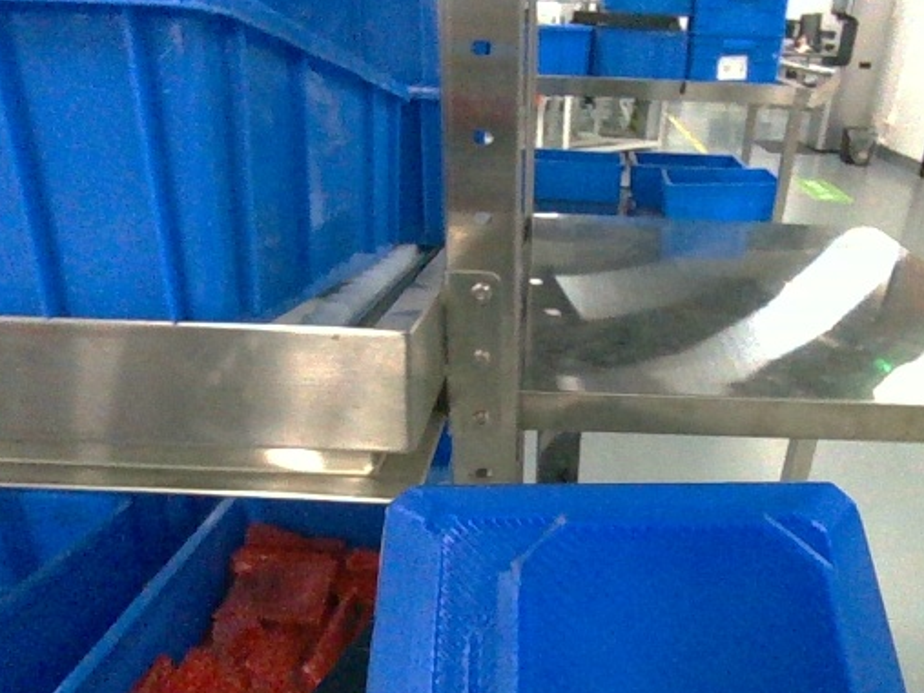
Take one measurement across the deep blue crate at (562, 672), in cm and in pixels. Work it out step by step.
Physical size ≈ 4.5 cm
Endpoints: (369, 672), (899, 672)
Apparent size = 899 - 369 = 530 px
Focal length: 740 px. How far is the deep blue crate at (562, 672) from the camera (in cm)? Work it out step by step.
Depth = focal length × physical size / apparent size = 740 × 4.5 / 530 = 6.3 cm
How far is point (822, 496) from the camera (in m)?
0.07
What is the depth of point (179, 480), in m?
0.42
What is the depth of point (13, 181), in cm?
35.2
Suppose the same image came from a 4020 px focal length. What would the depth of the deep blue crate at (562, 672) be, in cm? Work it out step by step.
Depth = focal length × physical size / apparent size = 4020 × 4.5 / 530 = 34.1 cm
